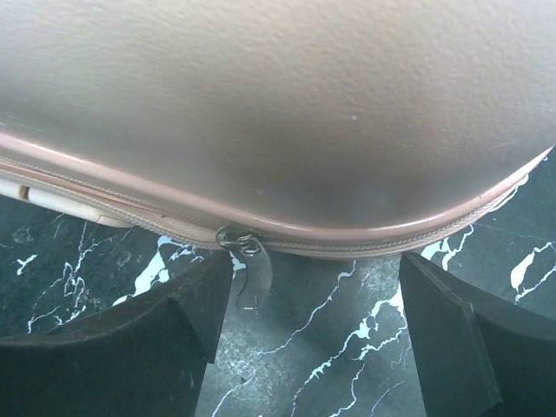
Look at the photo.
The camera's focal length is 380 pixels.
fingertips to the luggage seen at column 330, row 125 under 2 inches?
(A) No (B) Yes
A

